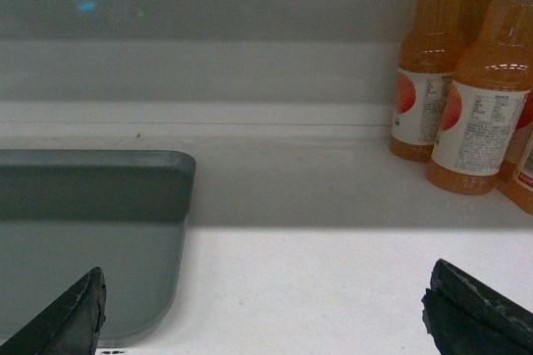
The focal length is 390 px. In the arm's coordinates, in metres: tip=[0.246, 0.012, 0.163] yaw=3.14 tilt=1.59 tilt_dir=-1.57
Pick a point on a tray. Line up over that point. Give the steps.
Tray: pixel (4, 274)
Spot straight below the gripper: below the picture
Offset right in the picture: about -0.172 m
Offset up in the picture: about 0.137 m
Picture right, in the arm's axes = (cos(yaw), sin(yaw)) = (cos(3.14), sin(3.14)) = (-1.000, 0.002)
Picture up, in the arm's axes = (-sin(yaw), cos(yaw)) = (-0.002, -1.000)
Move = offset right * picture right + offset up * picture up = -0.172 * (-1.000, 0.002) + 0.137 * (-0.002, -1.000) = (0.172, -0.137) m
Goal = tip + move = (0.246, 0.012) + (0.172, -0.137) = (0.418, -0.125) m
Length of the move = sqrt(0.172^2 + (-0.137)^2) = 0.220 m
Lined up to begin with (within 0.02 m)? 0.220 >= 0.02, so no
